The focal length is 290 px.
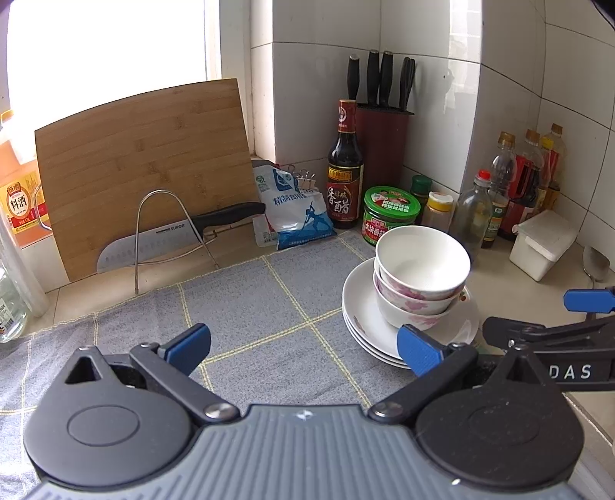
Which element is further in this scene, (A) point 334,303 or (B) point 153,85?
(B) point 153,85

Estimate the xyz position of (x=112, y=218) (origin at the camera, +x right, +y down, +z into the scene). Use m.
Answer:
(-0.285, -0.059, 0.357)

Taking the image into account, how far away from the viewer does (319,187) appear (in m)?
0.567

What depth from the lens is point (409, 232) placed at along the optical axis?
1.096 feet

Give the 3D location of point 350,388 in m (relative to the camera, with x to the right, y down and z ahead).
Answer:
(0.049, 0.138, 0.278)

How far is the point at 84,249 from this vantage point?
1.115ft

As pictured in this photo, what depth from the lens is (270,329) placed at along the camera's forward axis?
34.9 cm

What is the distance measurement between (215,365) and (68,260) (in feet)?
0.931

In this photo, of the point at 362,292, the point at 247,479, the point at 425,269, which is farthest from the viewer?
the point at 362,292

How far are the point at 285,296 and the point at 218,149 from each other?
0.256 m

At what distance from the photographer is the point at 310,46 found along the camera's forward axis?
430 millimetres

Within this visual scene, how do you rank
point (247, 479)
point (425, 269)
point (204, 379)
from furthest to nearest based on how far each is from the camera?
point (425, 269) → point (204, 379) → point (247, 479)

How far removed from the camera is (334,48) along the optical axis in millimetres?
452

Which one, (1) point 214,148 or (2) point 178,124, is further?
(1) point 214,148

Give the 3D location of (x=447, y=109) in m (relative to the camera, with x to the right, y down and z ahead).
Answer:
(0.260, -0.268, 0.422)

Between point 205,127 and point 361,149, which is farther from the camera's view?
point 361,149

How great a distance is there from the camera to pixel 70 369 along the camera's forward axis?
0.061 meters

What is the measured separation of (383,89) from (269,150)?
0.866 ft

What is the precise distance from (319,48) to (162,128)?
32.5 cm

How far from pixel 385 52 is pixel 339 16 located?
0.387 ft

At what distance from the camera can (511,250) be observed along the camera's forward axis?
0.493 metres

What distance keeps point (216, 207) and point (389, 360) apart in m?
0.342

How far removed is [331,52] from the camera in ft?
1.493
